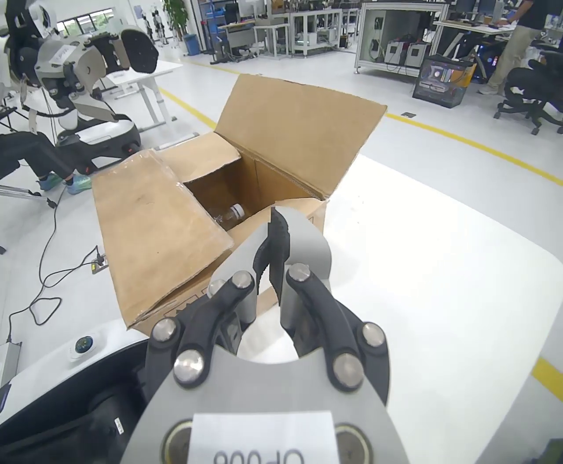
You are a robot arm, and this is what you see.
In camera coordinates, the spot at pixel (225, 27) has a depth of 165.5 inches.
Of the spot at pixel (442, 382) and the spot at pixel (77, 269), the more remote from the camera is the spot at pixel (77, 269).
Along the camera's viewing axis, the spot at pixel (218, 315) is 2.8 inches out.
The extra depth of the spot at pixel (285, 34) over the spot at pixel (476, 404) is 151.4 inches.
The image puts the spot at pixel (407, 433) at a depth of 8.7 inches.
